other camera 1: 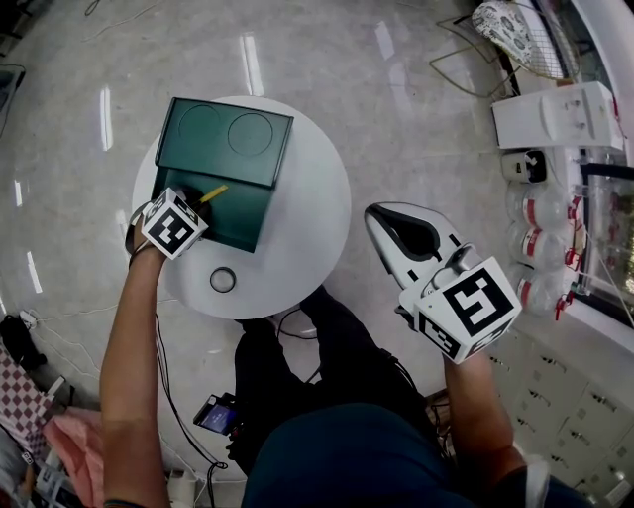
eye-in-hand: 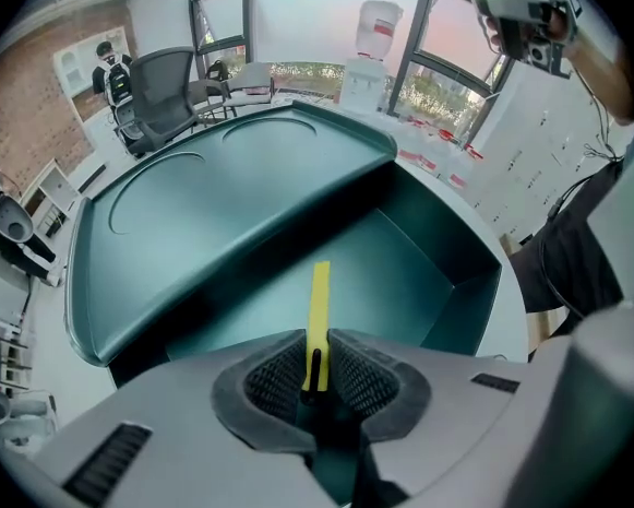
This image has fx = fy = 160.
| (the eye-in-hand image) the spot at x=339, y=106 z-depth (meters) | 1.2 |
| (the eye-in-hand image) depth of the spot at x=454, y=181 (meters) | 1.3 |
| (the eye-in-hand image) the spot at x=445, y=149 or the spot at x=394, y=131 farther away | spot at x=394, y=131 |
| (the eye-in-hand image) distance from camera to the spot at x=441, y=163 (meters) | 1.2 |
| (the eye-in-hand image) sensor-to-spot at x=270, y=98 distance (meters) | 1.2 |
